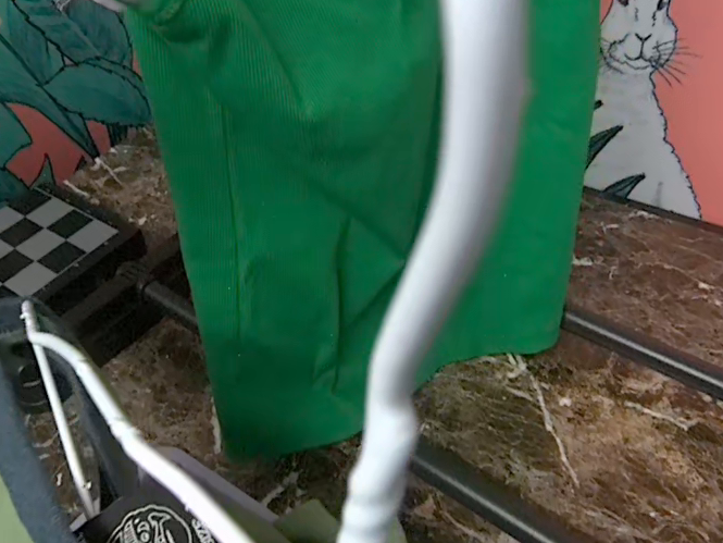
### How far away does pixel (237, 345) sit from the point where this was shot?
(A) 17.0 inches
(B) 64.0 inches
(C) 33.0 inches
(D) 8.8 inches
A

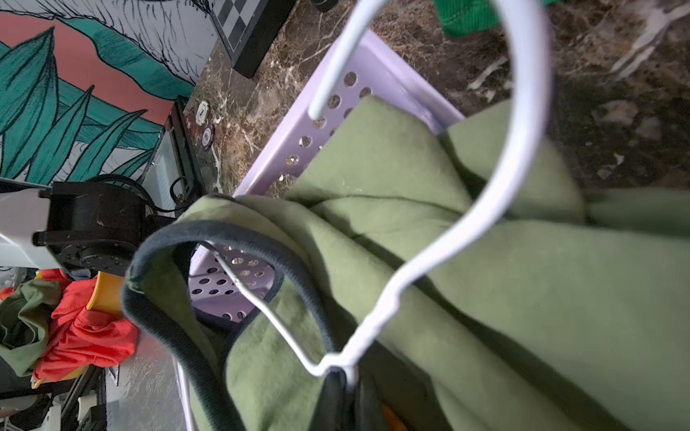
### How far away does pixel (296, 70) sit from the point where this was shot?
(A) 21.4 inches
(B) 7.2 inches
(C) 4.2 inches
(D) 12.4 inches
D

